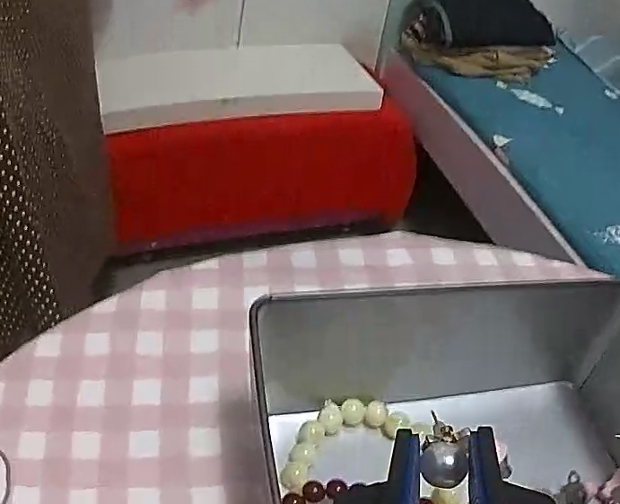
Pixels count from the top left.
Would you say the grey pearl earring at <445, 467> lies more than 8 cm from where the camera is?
Yes
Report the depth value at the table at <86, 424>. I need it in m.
~0.204 m
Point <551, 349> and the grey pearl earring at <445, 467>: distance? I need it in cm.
~11.1 cm
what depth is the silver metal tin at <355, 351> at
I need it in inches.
~7.5 in
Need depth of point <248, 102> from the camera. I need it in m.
~1.126 m
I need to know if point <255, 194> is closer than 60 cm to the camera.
No
